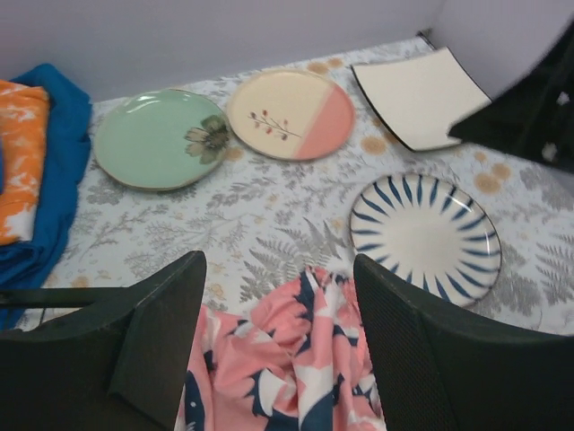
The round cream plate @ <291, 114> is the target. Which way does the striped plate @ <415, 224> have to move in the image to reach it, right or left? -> Left.
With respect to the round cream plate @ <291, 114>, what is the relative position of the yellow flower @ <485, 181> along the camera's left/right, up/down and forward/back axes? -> Right: 30 centimetres / down: 11 centimetres / back: 4 centimetres.
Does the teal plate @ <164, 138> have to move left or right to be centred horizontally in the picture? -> Right.
